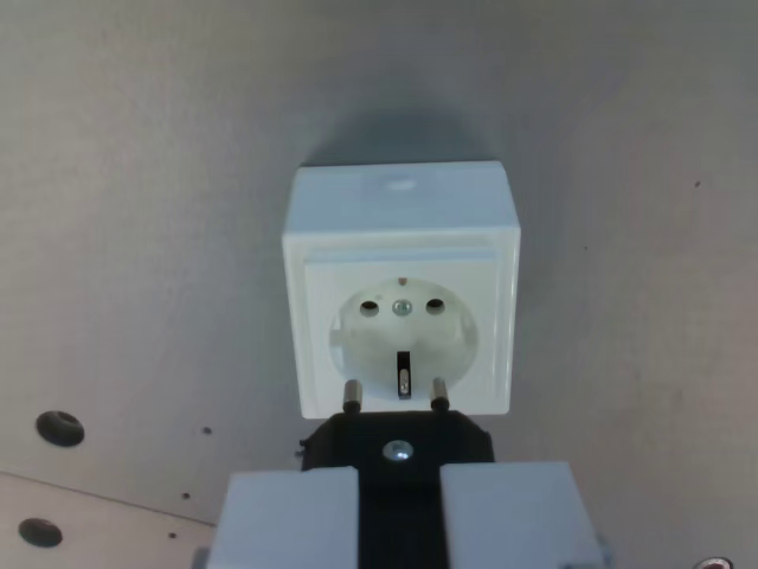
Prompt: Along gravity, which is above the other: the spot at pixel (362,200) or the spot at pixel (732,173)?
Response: The spot at pixel (362,200)

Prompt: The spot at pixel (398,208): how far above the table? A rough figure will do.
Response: About 3 centimeters

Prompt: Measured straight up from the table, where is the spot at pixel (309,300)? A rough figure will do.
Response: About 5 centimeters

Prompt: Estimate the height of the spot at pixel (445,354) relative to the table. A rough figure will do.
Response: About 4 centimeters

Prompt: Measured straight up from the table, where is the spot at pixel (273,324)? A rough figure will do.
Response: About 0 centimeters

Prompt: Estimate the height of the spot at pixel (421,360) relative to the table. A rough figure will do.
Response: About 4 centimeters

